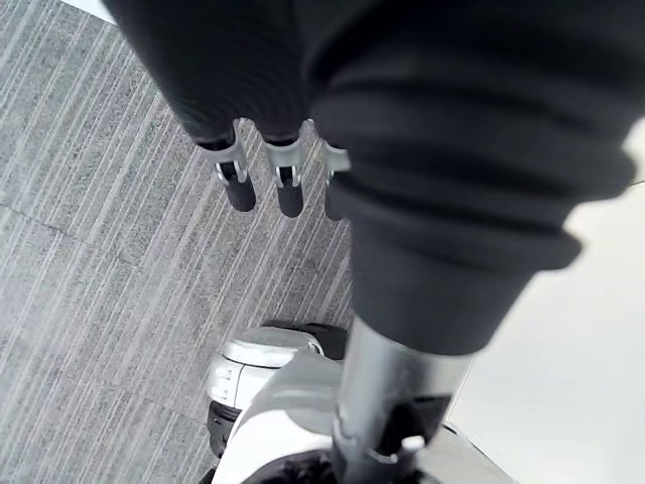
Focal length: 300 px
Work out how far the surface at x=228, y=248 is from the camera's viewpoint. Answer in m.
~0.520 metres

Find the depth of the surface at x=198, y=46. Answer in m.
~0.067 metres

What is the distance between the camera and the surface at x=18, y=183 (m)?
~0.478 metres

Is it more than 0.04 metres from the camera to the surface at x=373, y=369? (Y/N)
Y

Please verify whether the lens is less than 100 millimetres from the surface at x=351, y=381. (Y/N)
Y

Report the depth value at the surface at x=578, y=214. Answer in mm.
~474 millimetres

